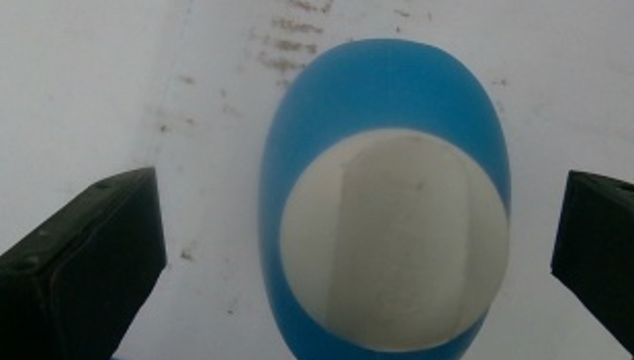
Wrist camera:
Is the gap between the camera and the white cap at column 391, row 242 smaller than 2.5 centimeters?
Nope.
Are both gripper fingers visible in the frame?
Yes, one on each side.
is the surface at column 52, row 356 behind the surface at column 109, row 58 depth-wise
Nope.
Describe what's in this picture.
A rounded blue object with a round whitish top sits between two black gripper fingers, over a pale, smudged surface.
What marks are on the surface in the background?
Brownish smudges and specks.
